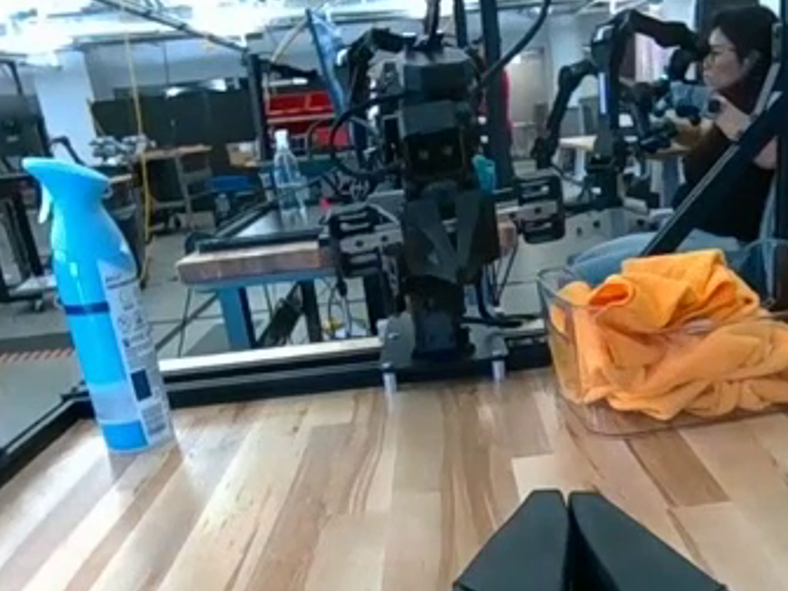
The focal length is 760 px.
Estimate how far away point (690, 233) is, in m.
0.763
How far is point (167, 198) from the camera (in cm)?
403.3
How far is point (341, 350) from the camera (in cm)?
81.6
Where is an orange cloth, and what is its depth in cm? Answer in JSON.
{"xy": [681, 348], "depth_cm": 58.5}
